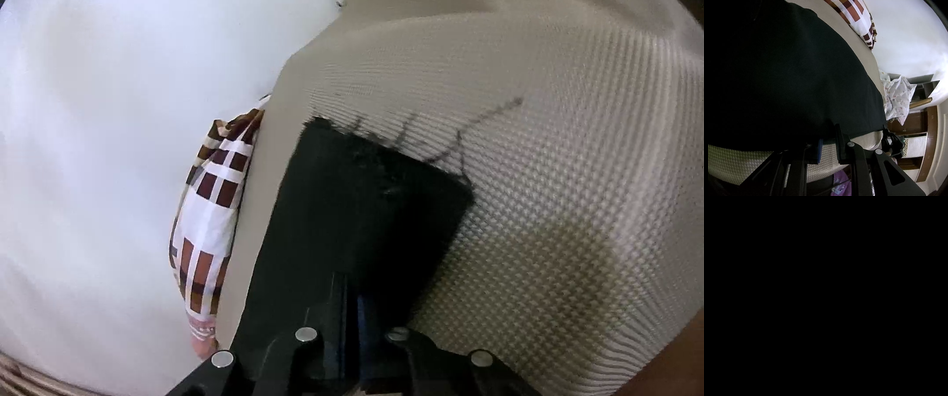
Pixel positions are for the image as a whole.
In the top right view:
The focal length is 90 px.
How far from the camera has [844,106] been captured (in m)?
0.167

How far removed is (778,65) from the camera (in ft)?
0.289

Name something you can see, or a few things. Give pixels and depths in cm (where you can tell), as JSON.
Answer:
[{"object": "checked brown-and-white pillow", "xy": [859, 19]}, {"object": "beige bed", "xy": [859, 43], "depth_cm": 35.2}, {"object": "black pants", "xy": [783, 75], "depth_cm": 9.2}, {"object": "spotted white cloth", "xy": [897, 96], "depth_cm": 83.7}]

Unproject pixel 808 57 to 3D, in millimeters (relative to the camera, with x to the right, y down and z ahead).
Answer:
(-28, -62, 117)

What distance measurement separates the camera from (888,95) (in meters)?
0.868

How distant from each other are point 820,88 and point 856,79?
121 millimetres

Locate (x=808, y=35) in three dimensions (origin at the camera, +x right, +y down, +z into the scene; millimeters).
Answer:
(-31, -103, 114)

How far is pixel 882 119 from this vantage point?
0.384 metres

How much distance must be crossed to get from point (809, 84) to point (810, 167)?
0.113 meters

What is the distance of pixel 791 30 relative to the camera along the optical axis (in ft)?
0.296

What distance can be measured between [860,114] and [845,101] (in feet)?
0.222

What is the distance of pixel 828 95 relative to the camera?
141 millimetres

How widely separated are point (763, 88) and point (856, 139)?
21.3 centimetres

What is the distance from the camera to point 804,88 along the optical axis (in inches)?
4.38

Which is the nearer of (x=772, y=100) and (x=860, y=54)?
(x=772, y=100)

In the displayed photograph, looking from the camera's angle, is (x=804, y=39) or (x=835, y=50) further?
(x=835, y=50)

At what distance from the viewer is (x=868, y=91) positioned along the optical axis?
266mm

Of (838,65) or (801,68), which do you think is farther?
(838,65)
